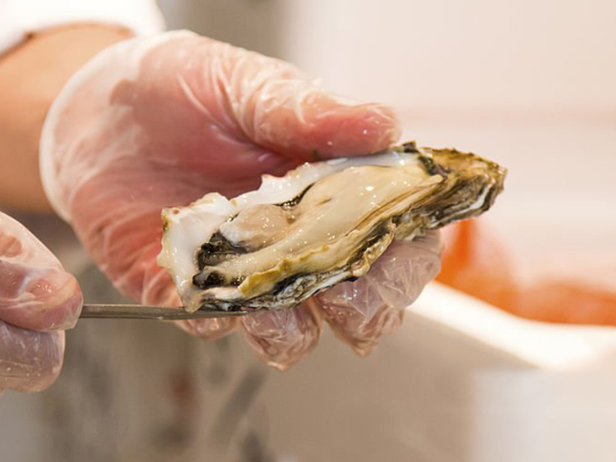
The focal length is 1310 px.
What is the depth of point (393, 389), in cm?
55.2
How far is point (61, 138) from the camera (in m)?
0.506
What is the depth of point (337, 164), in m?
0.430
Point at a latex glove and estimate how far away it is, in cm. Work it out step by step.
Location: (207, 149)
Opposite edges: (64, 89), (419, 289)
Span in the image = √((419 − 64)² + (289 − 89)²) = 407 px
Physical span ≈ 14.7 cm
Depth = focal length × physical span ÷ span in the image = 1310 × 14.7 ÷ 407 = 47.3 cm
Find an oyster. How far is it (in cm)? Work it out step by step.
Location: (318, 226)
Opposite edges: (169, 271), (503, 169)
Span in the image = √((503 − 169)² + (271 − 169)²) = 349 px
Physical span ≈ 10.9 cm
Depth = focal length × physical span ÷ span in the image = 1310 × 10.9 ÷ 349 = 40.9 cm
